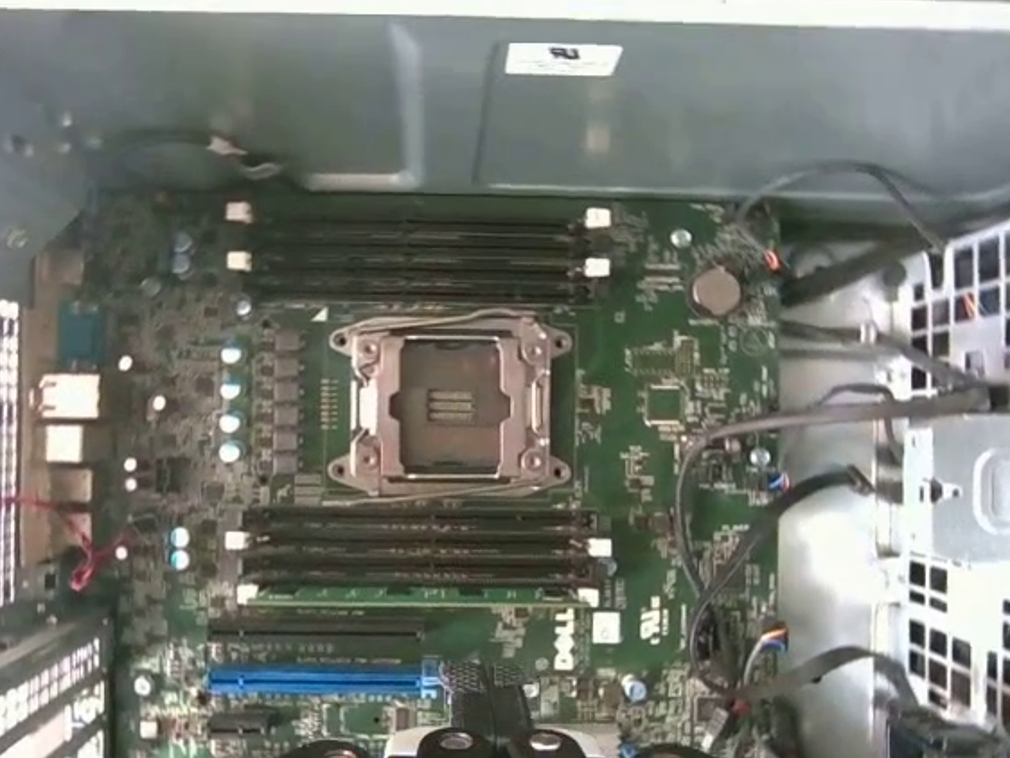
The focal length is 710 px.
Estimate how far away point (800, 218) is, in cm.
31.6
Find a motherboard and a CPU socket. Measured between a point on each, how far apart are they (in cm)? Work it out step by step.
Motherboard: pixel (403, 415), depth: about 30.2 cm
CPU socket: pixel (450, 390), depth: about 30.4 cm
Gap in the image plane: about 2.3 cm
Depth gap = 30.4 - 30.2 = 0.2 cm
Straight-line distance = sqrt(gap in the image plane^2 + depth gap^2) = sqrt(2.3^2 + 0.2^2) = 2.3 cm
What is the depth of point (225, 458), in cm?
29.6
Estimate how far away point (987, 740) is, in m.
0.245
